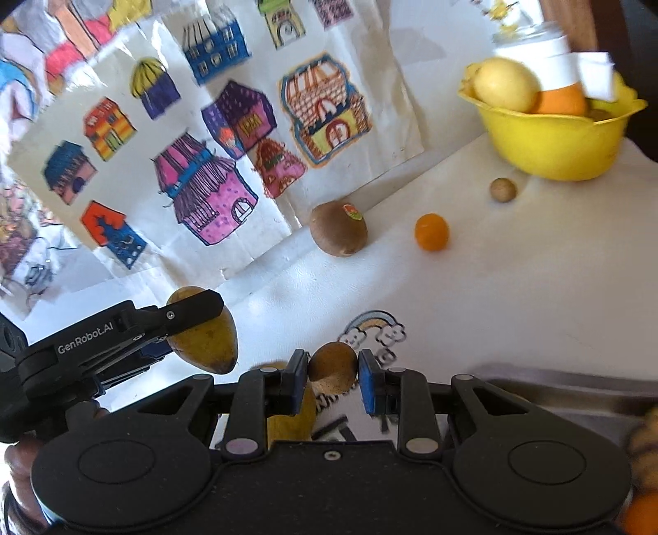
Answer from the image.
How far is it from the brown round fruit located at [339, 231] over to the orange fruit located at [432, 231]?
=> 0.090 m.
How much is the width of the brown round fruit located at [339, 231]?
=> 0.055 m.
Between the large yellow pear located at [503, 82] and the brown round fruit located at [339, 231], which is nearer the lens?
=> The large yellow pear.
